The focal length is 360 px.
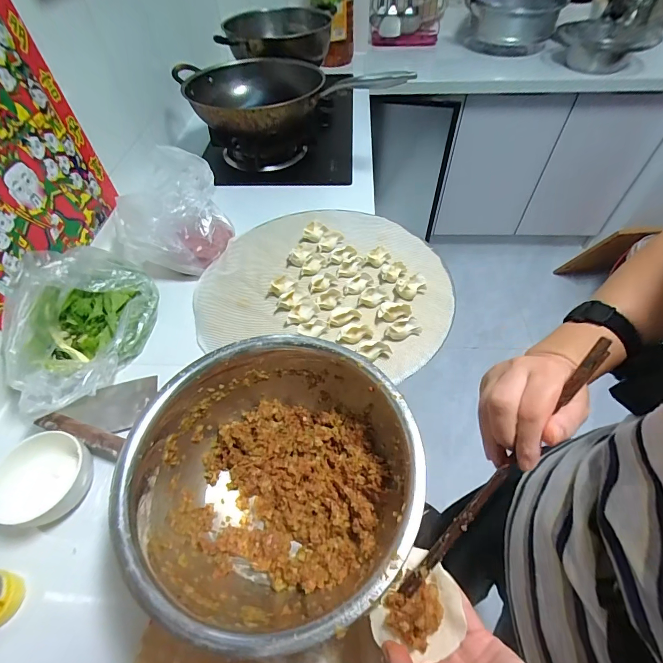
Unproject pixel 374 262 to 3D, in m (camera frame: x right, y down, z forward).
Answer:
(0.082, -0.131, 0.689)

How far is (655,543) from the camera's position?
219mm

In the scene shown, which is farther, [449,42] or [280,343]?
[449,42]

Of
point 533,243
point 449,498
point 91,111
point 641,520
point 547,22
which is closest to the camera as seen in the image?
point 641,520

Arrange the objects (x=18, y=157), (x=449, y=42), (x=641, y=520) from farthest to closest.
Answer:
(x=449, y=42)
(x=18, y=157)
(x=641, y=520)

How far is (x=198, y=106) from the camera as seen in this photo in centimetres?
81.0

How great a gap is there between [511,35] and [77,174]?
169.9 centimetres

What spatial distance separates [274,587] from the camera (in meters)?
0.383

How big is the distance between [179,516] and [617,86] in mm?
1883

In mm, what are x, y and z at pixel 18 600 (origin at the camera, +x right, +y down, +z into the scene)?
(-341, 294, 396)

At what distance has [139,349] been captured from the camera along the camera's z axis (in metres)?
0.590

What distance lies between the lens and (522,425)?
0.843 ft

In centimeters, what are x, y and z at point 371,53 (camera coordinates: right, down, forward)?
(19.6, -135.3, 176.1)

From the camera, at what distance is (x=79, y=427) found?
483 mm

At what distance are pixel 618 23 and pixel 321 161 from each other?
3.757 ft

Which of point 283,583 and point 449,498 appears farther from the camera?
point 449,498

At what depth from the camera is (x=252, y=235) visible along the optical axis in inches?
30.57

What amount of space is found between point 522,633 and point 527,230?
6.470ft

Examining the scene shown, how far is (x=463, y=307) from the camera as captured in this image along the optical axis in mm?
1835

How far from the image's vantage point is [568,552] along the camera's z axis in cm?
27.5

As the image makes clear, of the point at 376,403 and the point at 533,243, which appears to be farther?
the point at 533,243

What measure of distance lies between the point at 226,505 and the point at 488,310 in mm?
1731

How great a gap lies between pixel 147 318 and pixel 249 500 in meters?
0.341
